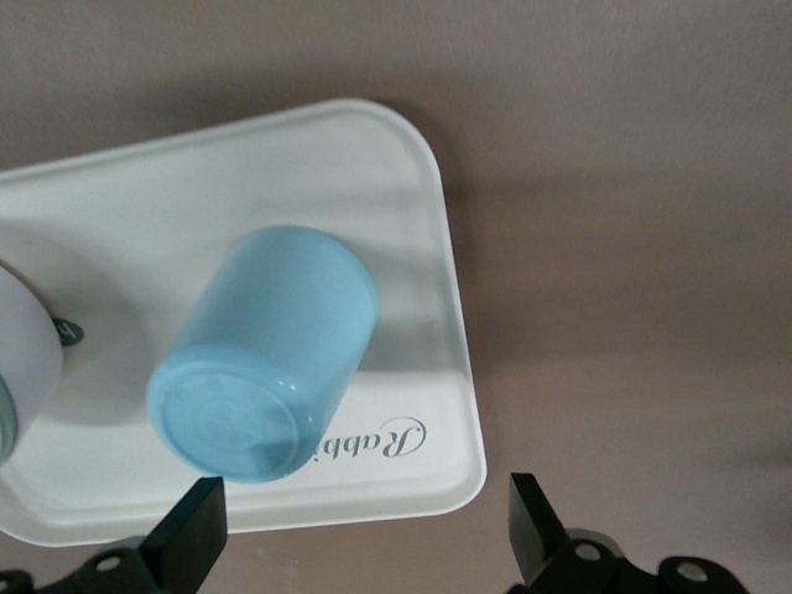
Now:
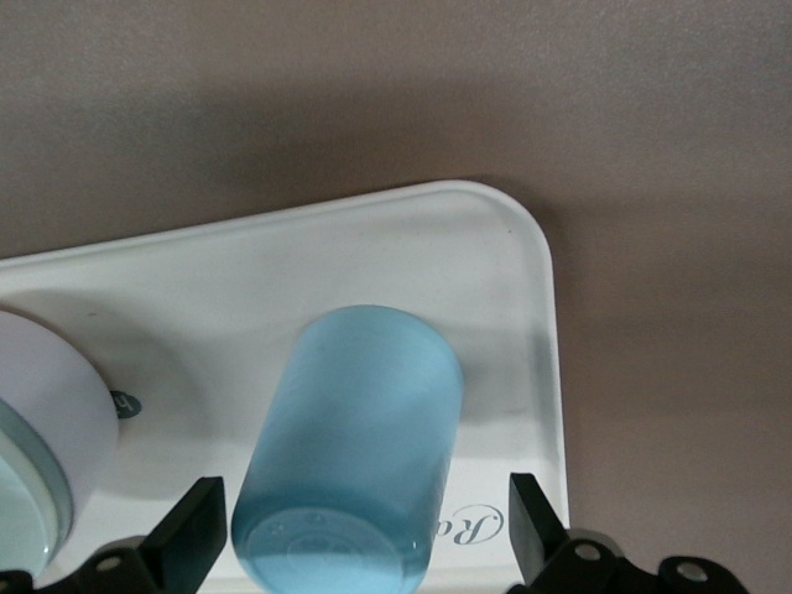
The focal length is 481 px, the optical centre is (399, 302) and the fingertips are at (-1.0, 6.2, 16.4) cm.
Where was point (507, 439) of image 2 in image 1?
[423, 354]
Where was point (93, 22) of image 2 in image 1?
out of view
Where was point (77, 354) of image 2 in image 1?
[17, 282]
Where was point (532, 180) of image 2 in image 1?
[423, 101]
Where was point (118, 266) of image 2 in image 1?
[49, 192]
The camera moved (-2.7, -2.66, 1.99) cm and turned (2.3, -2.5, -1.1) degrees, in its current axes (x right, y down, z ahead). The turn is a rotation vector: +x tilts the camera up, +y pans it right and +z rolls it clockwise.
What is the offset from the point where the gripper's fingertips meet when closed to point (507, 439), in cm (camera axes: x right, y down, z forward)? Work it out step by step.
Same point in image 1: (423, 354)
Lens distortion: small
With the camera's turn undone = (423, 354) rotated by (-2.3, 2.5, 1.1) degrees = (443, 374)
Shift in y = 374 - 439 = -65 px
Pixels from centre = 374 - 302 = 72 px
Depth = (focal length · move down - pixels from centre · move ahead) / shift = (481 · (-2.66) - 72 · 1.99) / (-65) = (-1279.46 - 143.28) / (-65) = -1422.74 / (-65) = 21.9 cm
Right of the camera = (x - centre x) · depth / focal length = (507 - 399) · 21.9 / 481 = 4.9 cm
Down from the camera = (y - centre y) · depth / focal length = (439 - 302) · 21.9 / 481 = 6.2 cm
From the fingertips = (right, down, depth) - fingertips = (4.9, 6.2, 21.9) - (-1.0, 6.2, 16.4) = (5.9, 0.0, 5.5) cm
If I closed now, would that point be between the fingertips? no
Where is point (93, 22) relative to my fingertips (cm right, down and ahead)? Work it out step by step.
Same point in image 1: out of view, so can't triangulate
Depth by eye ≈ 15.6 cm
Right of the camera = (x - centre x) · depth / focal length = (93 - 399) · 15.6 / 481 = -9.9 cm
Down from the camera = (y - centre y) · depth / focal length = (22 - 302) · 15.6 / 481 = -9.1 cm
From the fingertips = (right, down, depth) - fingertips = (-9.9, -9.1, 15.6) - (-1.0, 6.2, 16.4) = (-8.9, -15.3, -0.8) cm
If I closed now, would that point be between the fingertips? no
